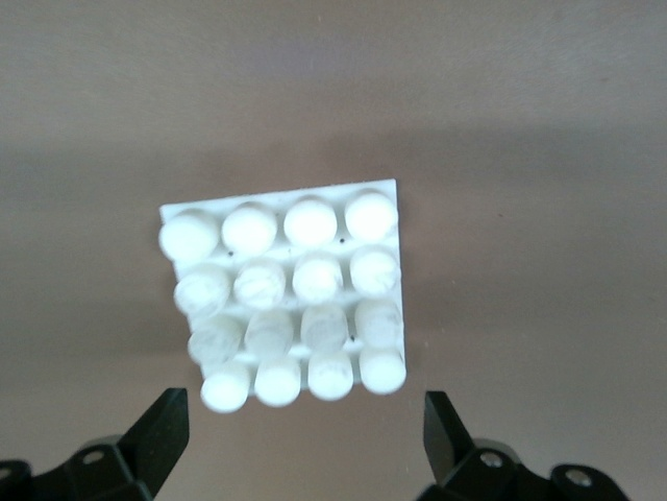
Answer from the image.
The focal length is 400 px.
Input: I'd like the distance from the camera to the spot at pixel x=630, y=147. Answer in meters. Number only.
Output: 0.222
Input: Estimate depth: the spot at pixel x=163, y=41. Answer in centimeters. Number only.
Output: 19.3
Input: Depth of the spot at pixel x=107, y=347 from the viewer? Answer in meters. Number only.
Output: 0.246
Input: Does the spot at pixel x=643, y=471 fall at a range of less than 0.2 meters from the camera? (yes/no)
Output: no
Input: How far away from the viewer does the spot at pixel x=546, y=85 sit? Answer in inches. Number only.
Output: 8.2
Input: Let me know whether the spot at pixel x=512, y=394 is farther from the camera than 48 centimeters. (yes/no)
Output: no
